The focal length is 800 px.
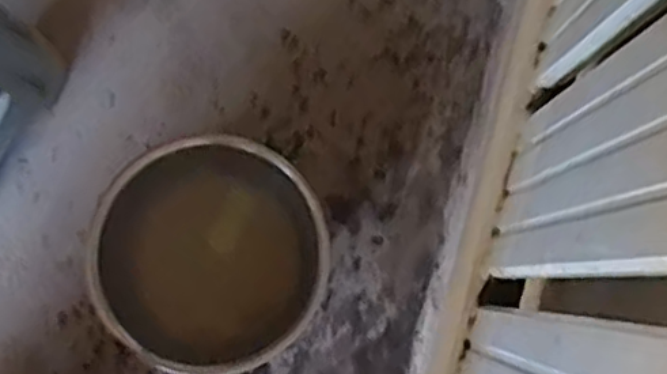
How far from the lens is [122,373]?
1.03 metres

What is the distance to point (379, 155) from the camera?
1.07m

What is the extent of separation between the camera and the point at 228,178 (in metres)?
1.04

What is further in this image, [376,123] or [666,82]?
[376,123]

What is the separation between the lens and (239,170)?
1.03 meters

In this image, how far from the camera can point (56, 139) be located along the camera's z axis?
3.454 feet

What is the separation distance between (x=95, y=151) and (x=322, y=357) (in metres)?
0.40

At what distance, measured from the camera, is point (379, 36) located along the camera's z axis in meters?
1.10

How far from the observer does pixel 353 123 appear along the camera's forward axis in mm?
1080

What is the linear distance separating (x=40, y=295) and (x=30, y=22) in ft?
1.26

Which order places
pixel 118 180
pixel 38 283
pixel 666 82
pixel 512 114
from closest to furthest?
1. pixel 666 82
2. pixel 512 114
3. pixel 118 180
4. pixel 38 283

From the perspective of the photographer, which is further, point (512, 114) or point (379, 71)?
point (379, 71)

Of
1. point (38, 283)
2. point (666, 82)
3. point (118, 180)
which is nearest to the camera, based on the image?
point (666, 82)

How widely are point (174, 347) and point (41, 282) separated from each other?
7.56 inches

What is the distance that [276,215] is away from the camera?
1.05 meters

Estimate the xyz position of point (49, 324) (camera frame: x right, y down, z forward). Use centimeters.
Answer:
(-36.6, 17.7, 103.5)

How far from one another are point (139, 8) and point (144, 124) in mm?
162

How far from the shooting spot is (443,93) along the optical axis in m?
1.09

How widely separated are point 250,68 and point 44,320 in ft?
1.39

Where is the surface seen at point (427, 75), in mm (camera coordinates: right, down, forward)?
(129, -154, 1097)

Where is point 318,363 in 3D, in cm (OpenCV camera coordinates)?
(-1.9, 22.9, 103.4)

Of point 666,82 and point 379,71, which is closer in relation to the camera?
point 666,82

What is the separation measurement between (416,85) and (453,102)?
5.6cm
